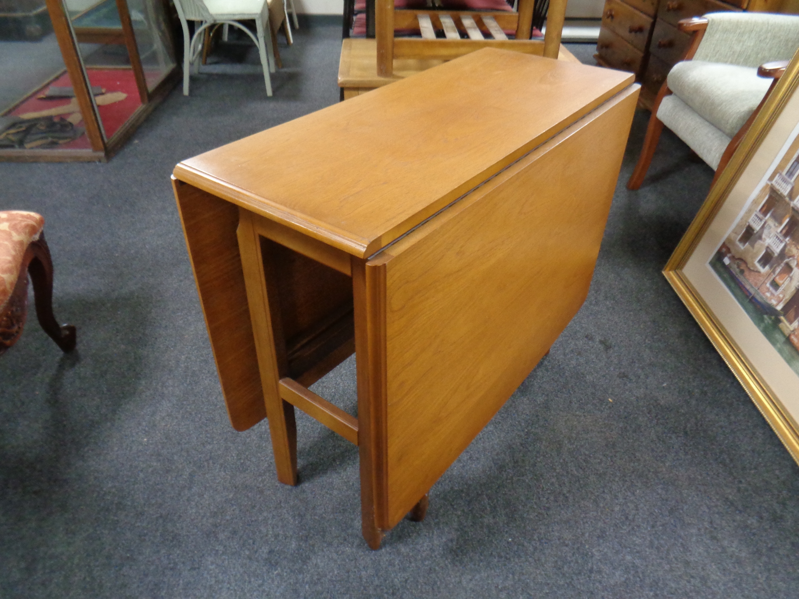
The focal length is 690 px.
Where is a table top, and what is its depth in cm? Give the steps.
Location: (401, 147)
Endpoints: (180, 179), (631, 74)
Span in the image = √((631 - 180)² + (179 - 74)²) = 463 px
Actual span ≈ 90.1 cm
Distance from the camera = focal length · actual span / span in the image = 690 · 90.1 / 463 = 134.3 cm
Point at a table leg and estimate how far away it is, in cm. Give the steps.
Location: (267, 347)
Endpoints: (246, 211), (291, 484)
Span in the image = √((291 - 246)² + (484 - 211)²) = 277 px
Actual span ≈ 58.9 cm
Distance from the camera = focal length · actual span / span in the image = 690 · 58.9 / 277 = 146.7 cm
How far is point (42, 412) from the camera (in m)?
1.89
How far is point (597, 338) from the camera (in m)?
2.18
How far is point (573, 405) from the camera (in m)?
1.97
